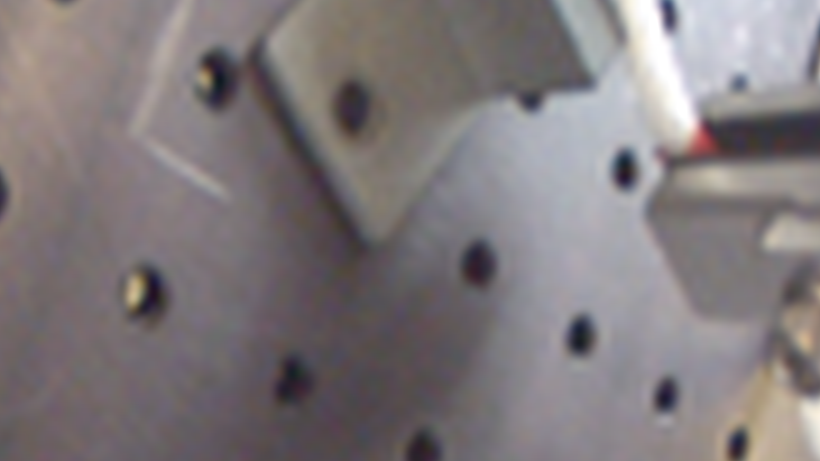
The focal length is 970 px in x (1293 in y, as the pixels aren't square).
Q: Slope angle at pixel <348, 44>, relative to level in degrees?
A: 2°
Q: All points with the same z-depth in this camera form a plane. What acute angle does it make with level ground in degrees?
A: 32°
